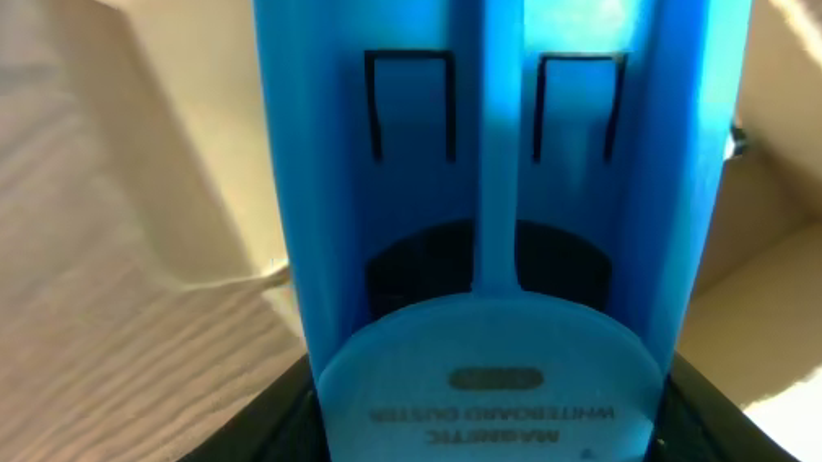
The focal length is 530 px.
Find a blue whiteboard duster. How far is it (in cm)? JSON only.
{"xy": [498, 187], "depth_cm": 6.4}
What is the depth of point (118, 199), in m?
0.295
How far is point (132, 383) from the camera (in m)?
0.308
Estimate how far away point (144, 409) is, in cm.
31.0
